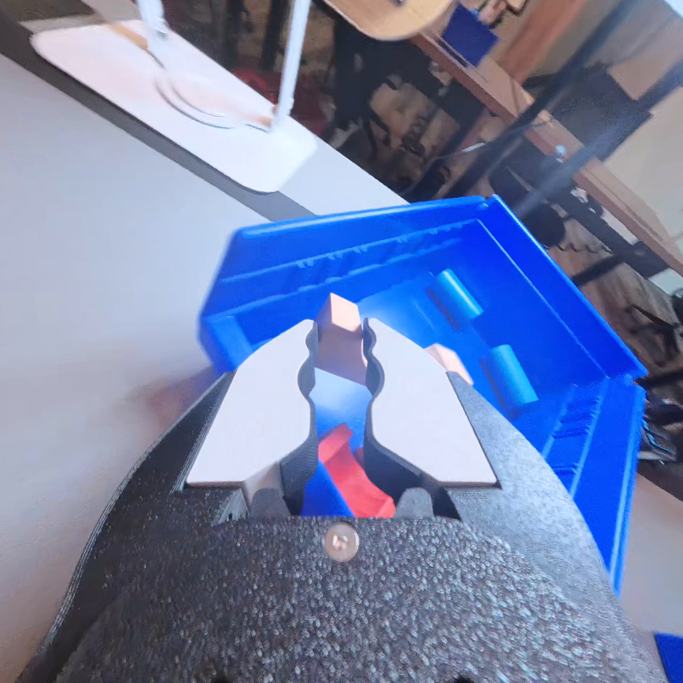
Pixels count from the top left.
Question: The point at (165, 40) — depth (centimetres)? No need to be exact. Number only.
Answer: 30

Question: The point at (48, 50) — depth (centimetres)? No need to be exact. Number only.
Answer: 24

Question: The point at (100, 147) — depth (centimetres)? No need to be exact. Number only.
Answer: 23

Question: The point at (207, 577) — depth (centimetres)? No need to be exact. Number only.
Answer: 5

Question: The point at (629, 271) — depth (centimetres)? No need to be exact. Number only.
Answer: 403

Question: The point at (17, 187) — depth (centimetres)? No need to be exact. Number only.
Answer: 19

Question: Where along the depth axis is the point at (51, 368), counting from the camera (centimetres)? No need to be exact. Number only.
Answer: 15

